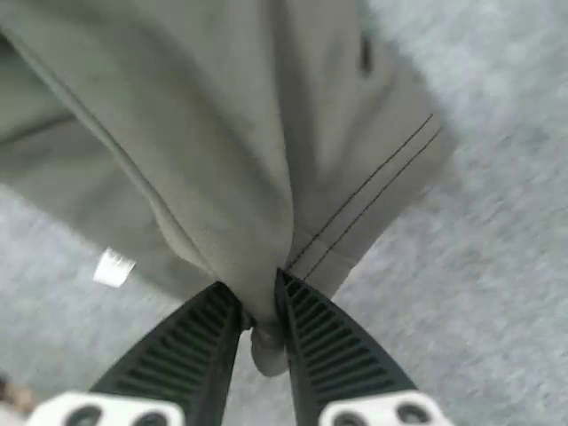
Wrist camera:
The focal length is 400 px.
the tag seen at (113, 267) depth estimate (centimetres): 21
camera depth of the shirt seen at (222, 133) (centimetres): 15
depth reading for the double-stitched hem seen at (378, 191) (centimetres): 19
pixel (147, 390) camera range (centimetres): 8
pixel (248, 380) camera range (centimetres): 25
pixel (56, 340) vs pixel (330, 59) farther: pixel (56, 340)
